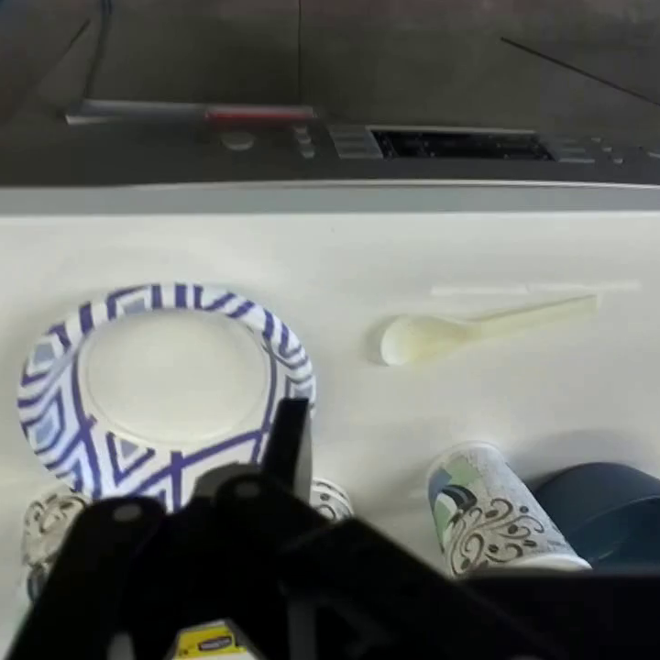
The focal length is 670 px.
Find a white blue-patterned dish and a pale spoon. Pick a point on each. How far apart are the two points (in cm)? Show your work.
White blue-patterned dish: at (170, 376), depth ≈ 38.8 cm
Pale spoon: at (484, 330), depth ≈ 42.3 cm
Offset across the image ≈ 18.9 cm
Depth offset = 42.3 − 38.8 = 3.5 cm
Total distance = √(offset across the image² + depth offset²) = √(18.9² + 3.5²) = 19.2 cm
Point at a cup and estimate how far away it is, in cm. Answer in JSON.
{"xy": [497, 517], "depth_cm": 41.1}
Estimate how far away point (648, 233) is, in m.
0.42
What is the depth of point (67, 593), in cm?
9.0
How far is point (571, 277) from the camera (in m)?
0.42
